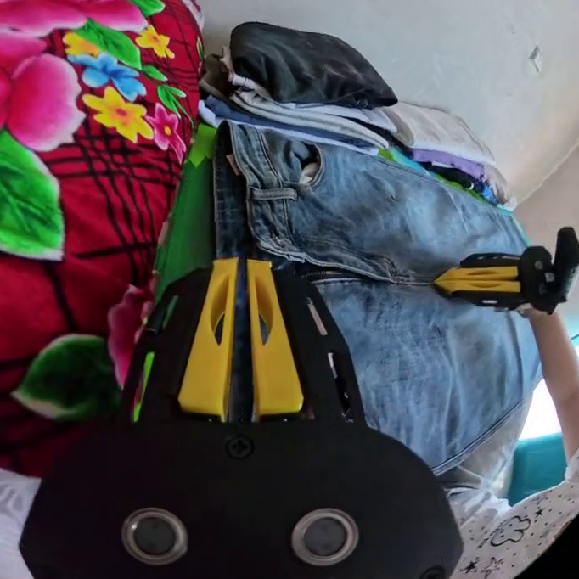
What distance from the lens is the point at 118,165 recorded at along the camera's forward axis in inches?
6.22

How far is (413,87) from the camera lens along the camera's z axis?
736mm

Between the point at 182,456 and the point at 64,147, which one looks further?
the point at 64,147

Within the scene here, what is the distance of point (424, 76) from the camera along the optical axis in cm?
68.6

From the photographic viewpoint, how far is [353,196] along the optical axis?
0.432 meters

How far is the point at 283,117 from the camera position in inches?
16.31

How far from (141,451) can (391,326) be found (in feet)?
1.146

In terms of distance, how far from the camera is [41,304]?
0.088 m

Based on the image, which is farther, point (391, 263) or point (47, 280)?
point (391, 263)

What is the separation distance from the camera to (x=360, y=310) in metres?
0.327

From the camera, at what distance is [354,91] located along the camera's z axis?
38.6 centimetres

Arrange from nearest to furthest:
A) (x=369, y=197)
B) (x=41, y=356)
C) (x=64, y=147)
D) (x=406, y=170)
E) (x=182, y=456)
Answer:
(x=182, y=456), (x=41, y=356), (x=64, y=147), (x=369, y=197), (x=406, y=170)

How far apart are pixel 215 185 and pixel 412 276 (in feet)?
1.174

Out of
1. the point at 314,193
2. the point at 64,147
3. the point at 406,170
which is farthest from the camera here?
the point at 406,170

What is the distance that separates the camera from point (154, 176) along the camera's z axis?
0.206m

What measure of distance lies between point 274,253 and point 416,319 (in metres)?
0.254

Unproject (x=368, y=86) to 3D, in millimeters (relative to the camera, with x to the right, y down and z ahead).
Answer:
(193, -423, 390)

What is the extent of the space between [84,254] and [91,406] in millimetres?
101

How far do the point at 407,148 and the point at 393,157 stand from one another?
93 mm

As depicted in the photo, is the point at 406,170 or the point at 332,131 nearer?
the point at 332,131

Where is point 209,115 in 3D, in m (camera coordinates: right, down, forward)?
(-0.150, -0.346, 0.379)

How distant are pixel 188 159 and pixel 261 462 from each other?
42.0cm

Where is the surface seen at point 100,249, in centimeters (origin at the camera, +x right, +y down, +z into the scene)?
(-13.1, -2.5, 13.2)
